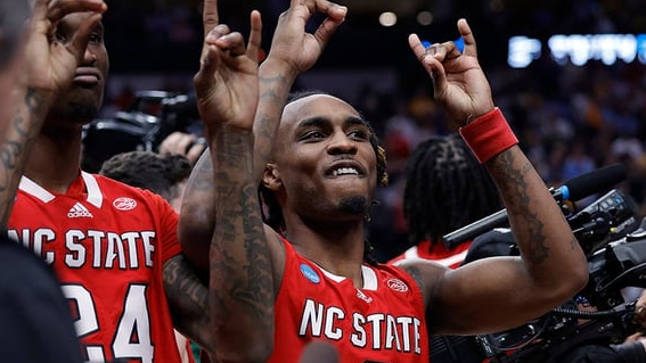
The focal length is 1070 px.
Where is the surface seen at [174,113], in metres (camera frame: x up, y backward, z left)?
(0.28, -4.52, 0.62)

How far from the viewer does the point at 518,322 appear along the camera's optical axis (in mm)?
3052

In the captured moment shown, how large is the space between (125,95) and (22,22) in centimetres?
1320

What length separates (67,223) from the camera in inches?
108

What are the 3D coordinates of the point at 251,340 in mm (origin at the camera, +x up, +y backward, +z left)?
(-376, -2539, 169)

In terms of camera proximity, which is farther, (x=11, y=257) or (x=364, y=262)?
(x=364, y=262)

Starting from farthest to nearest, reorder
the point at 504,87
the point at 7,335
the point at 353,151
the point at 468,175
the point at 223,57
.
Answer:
the point at 504,87
the point at 468,175
the point at 353,151
the point at 223,57
the point at 7,335

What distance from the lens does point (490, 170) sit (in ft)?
9.92

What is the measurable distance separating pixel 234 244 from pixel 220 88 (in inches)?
14.6

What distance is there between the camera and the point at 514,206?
2985 mm

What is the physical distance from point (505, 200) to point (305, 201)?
57cm

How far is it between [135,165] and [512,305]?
61.2 inches

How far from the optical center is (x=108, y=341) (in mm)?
2643

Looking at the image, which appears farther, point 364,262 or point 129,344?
point 364,262

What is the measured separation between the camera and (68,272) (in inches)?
106

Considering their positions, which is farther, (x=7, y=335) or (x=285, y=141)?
(x=285, y=141)

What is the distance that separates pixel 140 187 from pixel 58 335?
2.69 m

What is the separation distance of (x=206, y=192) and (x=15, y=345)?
1.55 metres

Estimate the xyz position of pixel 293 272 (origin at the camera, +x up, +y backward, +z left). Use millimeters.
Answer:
(-244, -2882, 79)

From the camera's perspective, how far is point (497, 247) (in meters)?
3.54

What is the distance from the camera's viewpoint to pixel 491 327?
121 inches

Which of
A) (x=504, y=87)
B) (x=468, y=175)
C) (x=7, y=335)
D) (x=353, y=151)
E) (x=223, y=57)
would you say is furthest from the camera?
(x=504, y=87)

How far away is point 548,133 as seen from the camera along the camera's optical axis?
49.5ft
